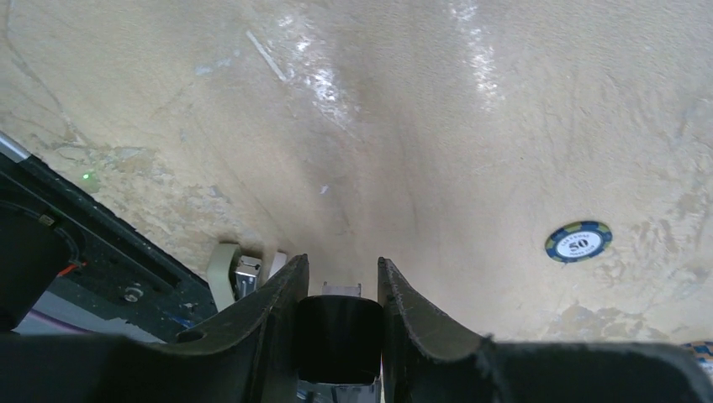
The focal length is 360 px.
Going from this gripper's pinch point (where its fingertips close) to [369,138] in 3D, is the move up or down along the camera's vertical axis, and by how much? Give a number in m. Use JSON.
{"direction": "up", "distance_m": 0.059}

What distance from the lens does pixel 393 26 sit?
0.488ft

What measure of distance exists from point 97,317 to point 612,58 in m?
0.434

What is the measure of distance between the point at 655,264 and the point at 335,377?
0.848 feet

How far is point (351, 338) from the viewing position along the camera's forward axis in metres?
0.107

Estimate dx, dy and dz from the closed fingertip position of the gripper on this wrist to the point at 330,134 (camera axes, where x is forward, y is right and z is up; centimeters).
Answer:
(4.0, -0.8, 6.1)

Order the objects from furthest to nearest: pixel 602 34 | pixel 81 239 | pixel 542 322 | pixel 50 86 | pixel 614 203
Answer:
pixel 542 322, pixel 81 239, pixel 614 203, pixel 50 86, pixel 602 34

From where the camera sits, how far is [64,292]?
0.998 feet

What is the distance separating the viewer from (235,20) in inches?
5.90

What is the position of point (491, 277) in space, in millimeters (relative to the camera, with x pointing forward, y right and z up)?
(271, 97, -55)

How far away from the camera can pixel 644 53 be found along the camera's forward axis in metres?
0.151

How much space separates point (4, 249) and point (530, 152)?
29.2cm

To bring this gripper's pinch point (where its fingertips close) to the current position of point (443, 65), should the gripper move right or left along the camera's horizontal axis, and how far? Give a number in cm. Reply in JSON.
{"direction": "right", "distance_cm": 4.4}

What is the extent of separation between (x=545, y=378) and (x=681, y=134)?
8.23 inches

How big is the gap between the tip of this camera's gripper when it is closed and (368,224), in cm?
8.9

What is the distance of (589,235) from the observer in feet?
0.748

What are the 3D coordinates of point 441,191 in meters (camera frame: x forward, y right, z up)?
(0.212, 0.047, 0.008)

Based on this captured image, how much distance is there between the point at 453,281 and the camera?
27.7 centimetres

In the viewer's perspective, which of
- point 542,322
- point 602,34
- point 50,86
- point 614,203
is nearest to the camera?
point 602,34

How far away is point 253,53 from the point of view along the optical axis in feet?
0.524

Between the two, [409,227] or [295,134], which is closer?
[295,134]

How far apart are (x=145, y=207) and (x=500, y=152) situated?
22.2cm

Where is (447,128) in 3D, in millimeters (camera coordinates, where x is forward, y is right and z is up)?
(182, 43, 39)

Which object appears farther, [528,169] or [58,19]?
[528,169]

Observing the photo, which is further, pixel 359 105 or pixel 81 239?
pixel 81 239

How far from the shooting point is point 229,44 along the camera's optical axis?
157 millimetres

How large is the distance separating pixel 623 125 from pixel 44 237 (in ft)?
1.080
